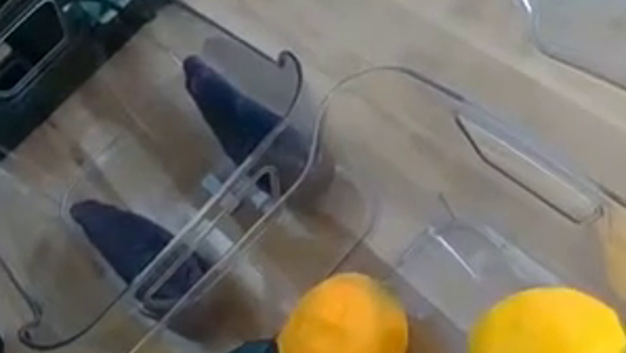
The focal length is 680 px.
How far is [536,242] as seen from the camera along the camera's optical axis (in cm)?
33.2

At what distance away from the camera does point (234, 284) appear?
1.360 ft

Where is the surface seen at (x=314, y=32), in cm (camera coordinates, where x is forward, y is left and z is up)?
(50.6, -0.4, 10.0)

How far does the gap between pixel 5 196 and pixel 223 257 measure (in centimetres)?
32.4

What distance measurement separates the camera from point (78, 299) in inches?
18.65

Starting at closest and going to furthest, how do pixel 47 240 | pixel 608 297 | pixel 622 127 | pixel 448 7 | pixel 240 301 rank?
pixel 608 297, pixel 622 127, pixel 240 301, pixel 448 7, pixel 47 240

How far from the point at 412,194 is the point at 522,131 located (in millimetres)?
71

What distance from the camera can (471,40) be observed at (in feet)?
1.404

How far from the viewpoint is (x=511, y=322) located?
26.6 cm

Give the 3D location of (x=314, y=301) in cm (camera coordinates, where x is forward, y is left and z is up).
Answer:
(31.2, -0.1, -5.7)

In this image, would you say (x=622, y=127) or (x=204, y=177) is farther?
(x=204, y=177)

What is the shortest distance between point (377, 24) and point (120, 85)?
219mm

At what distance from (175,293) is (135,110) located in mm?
272

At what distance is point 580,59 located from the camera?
1.242 ft

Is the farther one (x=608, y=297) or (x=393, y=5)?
(x=393, y=5)

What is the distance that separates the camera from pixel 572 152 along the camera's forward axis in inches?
13.79

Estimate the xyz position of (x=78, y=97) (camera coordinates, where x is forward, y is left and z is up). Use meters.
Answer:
(0.601, 0.180, 0.060)

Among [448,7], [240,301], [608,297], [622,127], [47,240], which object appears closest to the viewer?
[608,297]

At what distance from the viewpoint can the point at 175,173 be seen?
494 mm

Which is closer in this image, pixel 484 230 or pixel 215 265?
pixel 215 265

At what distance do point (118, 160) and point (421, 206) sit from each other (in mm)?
251

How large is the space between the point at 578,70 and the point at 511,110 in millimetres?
44

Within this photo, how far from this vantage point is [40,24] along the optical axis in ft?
1.881
